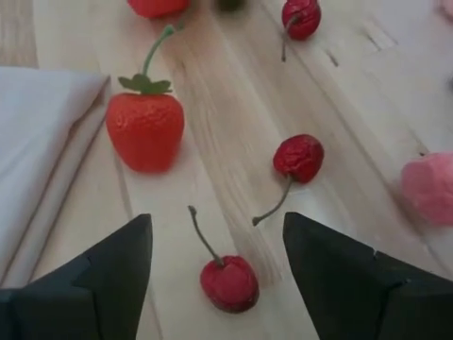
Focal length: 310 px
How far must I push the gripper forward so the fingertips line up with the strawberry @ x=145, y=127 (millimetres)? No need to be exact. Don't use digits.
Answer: forty-four millimetres
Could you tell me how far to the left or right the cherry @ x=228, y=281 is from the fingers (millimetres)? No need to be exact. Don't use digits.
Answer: right five millimetres
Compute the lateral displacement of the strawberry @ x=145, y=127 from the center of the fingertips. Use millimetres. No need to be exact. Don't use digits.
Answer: left thirty-one millimetres
